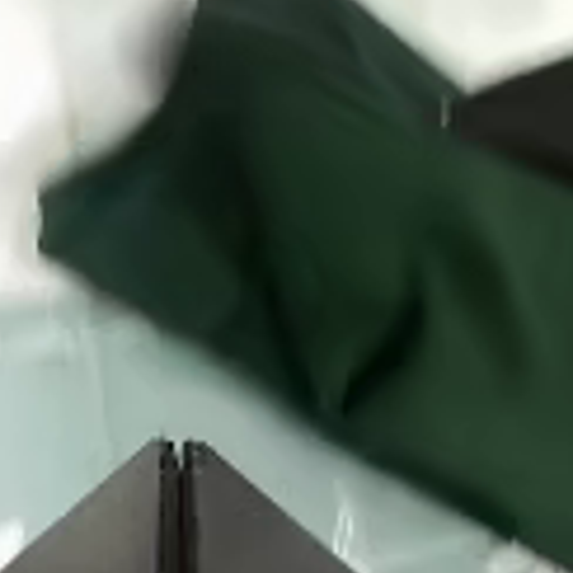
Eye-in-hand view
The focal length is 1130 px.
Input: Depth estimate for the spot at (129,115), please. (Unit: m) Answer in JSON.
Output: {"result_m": 0.447}
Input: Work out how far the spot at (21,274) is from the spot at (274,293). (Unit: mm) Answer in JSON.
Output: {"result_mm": 105}
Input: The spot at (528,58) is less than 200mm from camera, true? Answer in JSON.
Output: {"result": false}
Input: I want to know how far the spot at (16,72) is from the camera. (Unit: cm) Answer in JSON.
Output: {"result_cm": 42.5}
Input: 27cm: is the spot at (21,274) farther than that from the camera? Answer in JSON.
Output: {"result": true}
